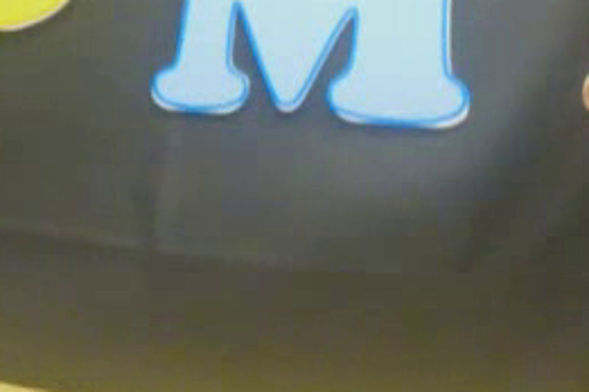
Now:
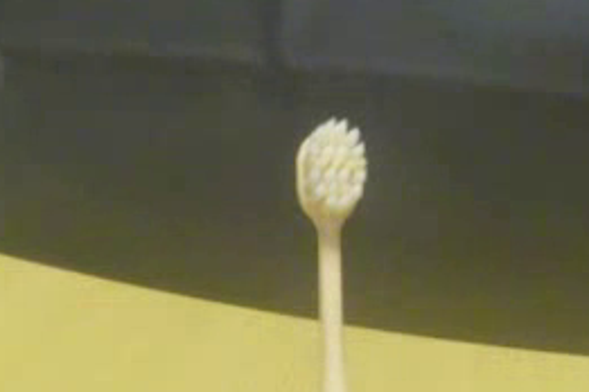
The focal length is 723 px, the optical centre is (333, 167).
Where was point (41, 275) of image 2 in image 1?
out of view
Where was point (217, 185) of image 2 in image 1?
[111, 330]
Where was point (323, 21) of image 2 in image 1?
[183, 222]
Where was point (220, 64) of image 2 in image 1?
[109, 245]
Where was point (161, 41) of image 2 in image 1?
[66, 226]
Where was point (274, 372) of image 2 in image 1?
out of view
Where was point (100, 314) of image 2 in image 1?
out of view
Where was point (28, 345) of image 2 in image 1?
out of view
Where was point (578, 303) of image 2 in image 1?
out of view
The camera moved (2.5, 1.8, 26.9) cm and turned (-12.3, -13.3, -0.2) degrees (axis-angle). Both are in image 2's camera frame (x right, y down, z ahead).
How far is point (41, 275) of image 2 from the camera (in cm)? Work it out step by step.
Same point in image 1: out of view, so can't triangulate
Estimated depth ~ 52.7 cm
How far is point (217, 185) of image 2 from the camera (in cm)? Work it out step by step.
Same point in image 1: (111, 330)
Lens distortion: too large to triangulate
Estimated depth ~ 58.2 cm
